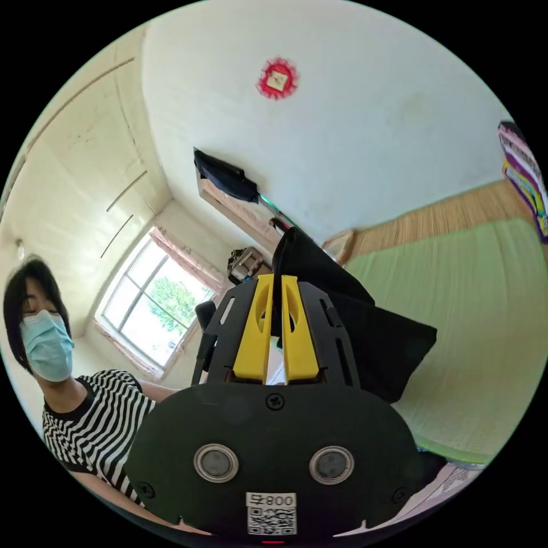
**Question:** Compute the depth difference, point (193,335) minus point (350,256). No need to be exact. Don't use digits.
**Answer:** two hundred fifty-seven centimetres

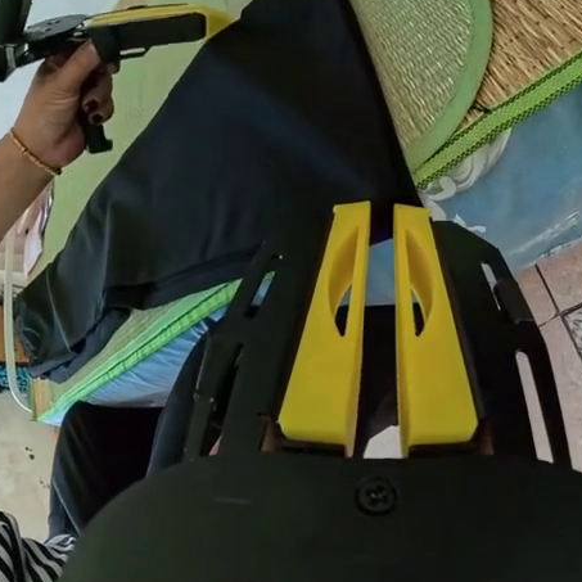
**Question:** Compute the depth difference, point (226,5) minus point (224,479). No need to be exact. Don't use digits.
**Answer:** thirty-one centimetres

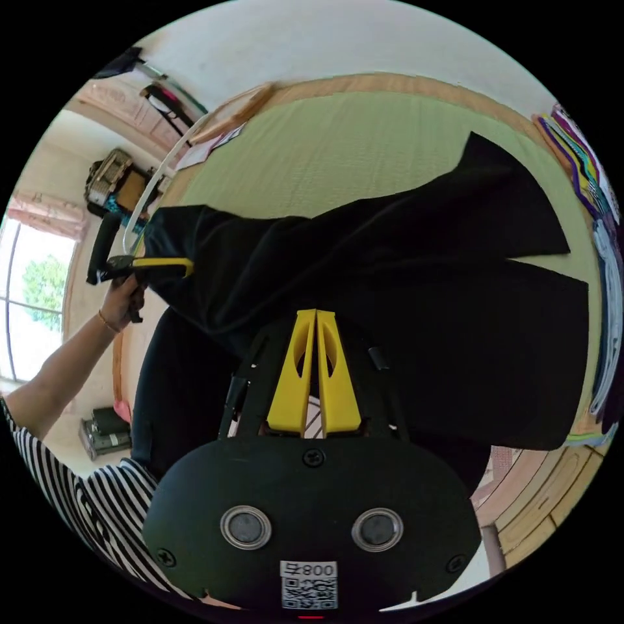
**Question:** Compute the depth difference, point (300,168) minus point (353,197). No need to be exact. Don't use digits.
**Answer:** four centimetres

